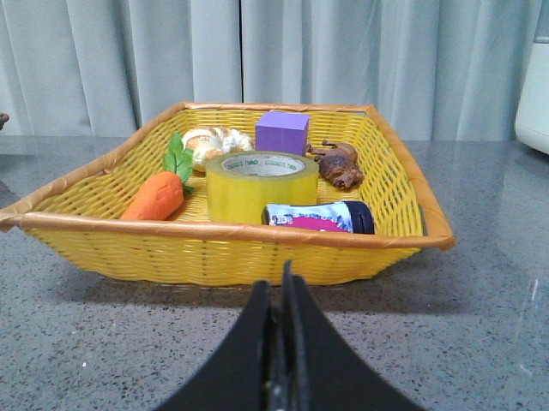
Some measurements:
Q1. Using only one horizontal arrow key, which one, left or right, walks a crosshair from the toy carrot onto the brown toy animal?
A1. right

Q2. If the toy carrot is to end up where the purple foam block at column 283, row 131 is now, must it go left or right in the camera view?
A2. right

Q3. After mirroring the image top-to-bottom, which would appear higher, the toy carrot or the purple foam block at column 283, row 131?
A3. the toy carrot

